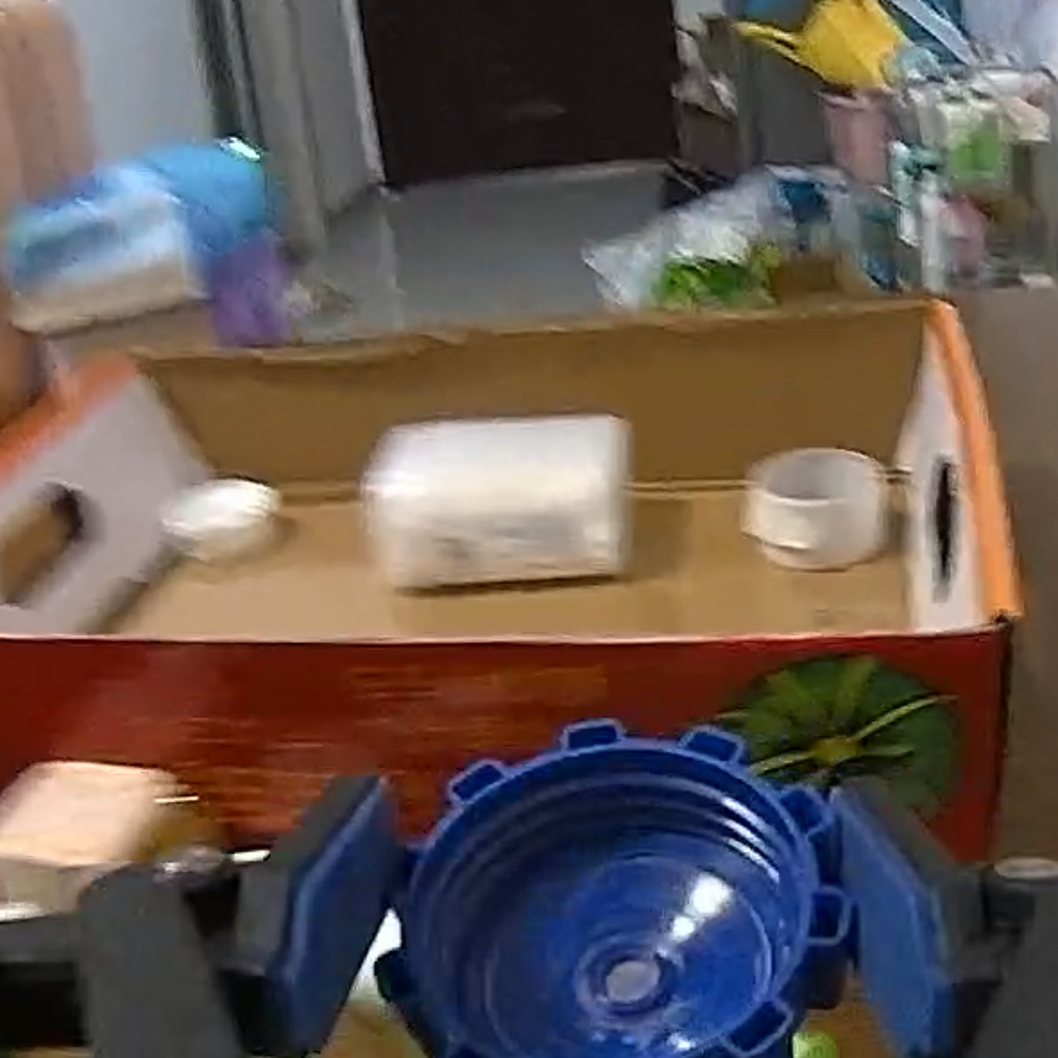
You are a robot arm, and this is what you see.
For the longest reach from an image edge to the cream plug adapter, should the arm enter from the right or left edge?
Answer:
Right
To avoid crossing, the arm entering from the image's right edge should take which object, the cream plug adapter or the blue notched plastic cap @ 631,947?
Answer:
The blue notched plastic cap
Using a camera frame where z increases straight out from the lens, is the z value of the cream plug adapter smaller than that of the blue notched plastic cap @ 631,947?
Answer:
No
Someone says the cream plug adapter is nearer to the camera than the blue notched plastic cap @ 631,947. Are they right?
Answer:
No
